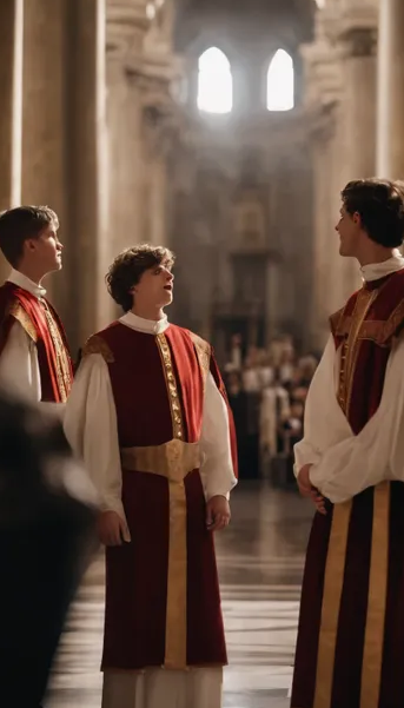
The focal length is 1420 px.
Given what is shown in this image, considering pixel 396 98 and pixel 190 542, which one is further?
pixel 396 98

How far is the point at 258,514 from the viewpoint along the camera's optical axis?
1598cm

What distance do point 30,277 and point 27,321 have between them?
7.4 inches

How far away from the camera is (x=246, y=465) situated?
22.7m

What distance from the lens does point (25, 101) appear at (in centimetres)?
1519

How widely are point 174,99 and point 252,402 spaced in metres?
14.0

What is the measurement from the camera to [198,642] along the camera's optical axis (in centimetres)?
491

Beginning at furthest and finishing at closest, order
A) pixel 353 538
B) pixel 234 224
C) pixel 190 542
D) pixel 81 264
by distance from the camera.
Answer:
pixel 234 224 → pixel 81 264 → pixel 190 542 → pixel 353 538

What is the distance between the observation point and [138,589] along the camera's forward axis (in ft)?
16.0

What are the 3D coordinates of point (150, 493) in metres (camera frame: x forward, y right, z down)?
(4.94, -0.18, 0.48)

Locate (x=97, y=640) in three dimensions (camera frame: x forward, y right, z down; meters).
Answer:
(7.46, -0.55, 1.50)

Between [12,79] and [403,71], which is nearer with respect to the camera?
[12,79]

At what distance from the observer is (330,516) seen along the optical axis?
4.23 m

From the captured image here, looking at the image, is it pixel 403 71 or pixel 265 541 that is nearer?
pixel 265 541

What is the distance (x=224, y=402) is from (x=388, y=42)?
14410 millimetres

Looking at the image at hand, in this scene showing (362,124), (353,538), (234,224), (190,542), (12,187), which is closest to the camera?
(353,538)

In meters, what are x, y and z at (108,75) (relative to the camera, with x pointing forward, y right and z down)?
(25.61, -1.67, -4.99)

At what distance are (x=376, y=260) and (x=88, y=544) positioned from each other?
266cm

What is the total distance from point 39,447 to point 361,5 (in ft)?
83.0

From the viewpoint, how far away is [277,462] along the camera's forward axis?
21.5 metres

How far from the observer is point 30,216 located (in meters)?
5.25

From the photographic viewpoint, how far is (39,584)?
5.83ft

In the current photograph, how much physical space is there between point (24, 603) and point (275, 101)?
43.0m
